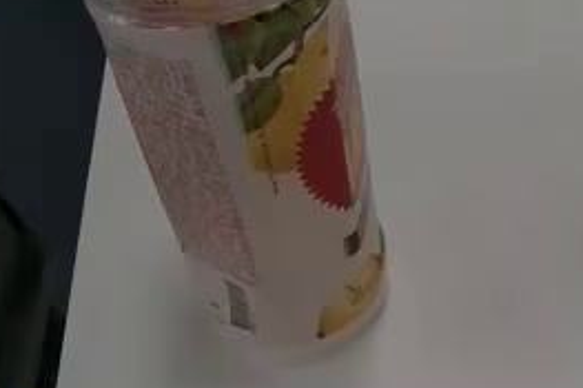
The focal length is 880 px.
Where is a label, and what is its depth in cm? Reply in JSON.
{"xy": [262, 156], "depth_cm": 23.0}
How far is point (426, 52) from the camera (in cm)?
40.5
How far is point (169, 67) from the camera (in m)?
0.208
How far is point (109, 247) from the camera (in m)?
0.330
